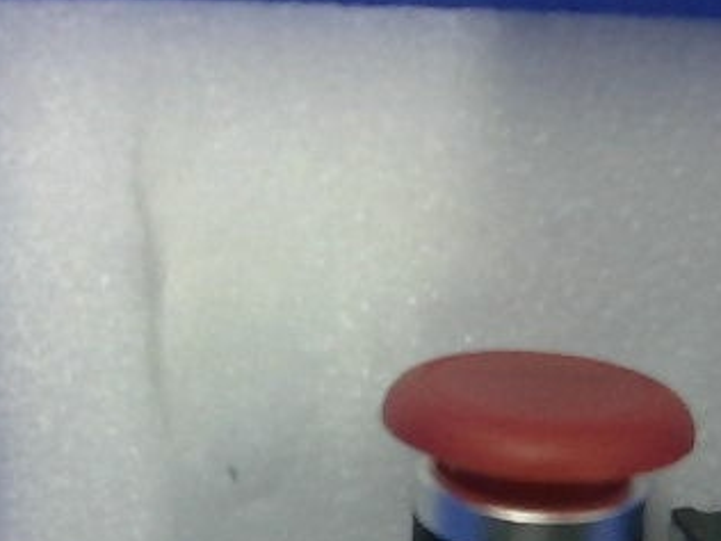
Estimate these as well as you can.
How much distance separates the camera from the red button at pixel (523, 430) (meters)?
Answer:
0.129m
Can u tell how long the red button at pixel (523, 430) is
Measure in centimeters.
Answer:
3.9cm
